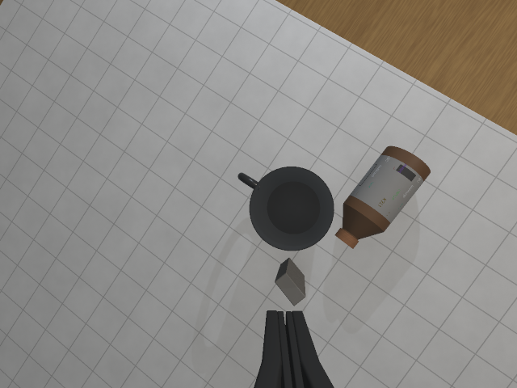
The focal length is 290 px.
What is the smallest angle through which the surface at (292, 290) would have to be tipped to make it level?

1°.

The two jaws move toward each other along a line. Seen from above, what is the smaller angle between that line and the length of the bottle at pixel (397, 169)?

53°.

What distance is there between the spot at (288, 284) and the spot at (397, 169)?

19.4 centimetres.

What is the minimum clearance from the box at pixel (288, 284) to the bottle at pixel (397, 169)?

7.2 centimetres.

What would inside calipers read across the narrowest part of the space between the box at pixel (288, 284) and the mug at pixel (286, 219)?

2.8 centimetres.

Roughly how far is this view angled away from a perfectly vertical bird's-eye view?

9°.

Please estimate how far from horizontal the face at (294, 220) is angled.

0°.

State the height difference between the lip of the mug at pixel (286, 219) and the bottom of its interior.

11.3 centimetres.

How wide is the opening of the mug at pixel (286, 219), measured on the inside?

9.2 centimetres.

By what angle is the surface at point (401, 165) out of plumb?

76°.

